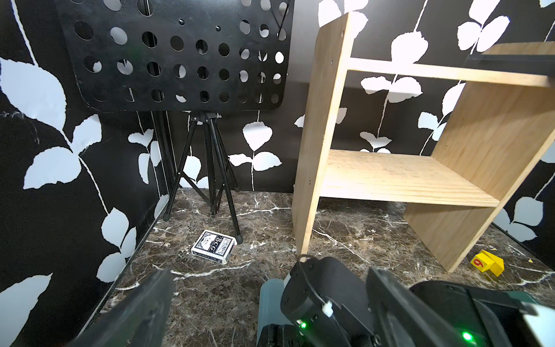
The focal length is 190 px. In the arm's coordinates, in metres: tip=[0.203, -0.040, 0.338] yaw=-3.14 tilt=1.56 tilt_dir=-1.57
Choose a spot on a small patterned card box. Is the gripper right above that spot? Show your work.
Small patterned card box: pixel (213, 245)
Going straight down, the gripper lands: below the picture
Gap right in the picture ≈ -0.124 m
Gap up in the picture ≈ 0.289 m
Picture right, in the arm's axes = (cos(yaw), sin(yaw)) = (cos(-3.14), sin(-3.14)) = (-1.000, -0.002)
Picture up, in the arm's axes = (-sin(yaw), cos(yaw)) = (0.002, -1.000)
Move = gap right * picture right + gap up * picture up = -0.124 * (-1.000, -0.002) + 0.289 * (0.002, -1.000) = (0.125, -0.289) m
New position = tip + move = (0.203, -0.040) + (0.125, -0.289) = (0.328, -0.329) m
Distance to move = sqrt(0.125^2 + (-0.289)^2) = 0.315 m
Lined up (within 0.02 m)? 0.315 >= 0.02, so no
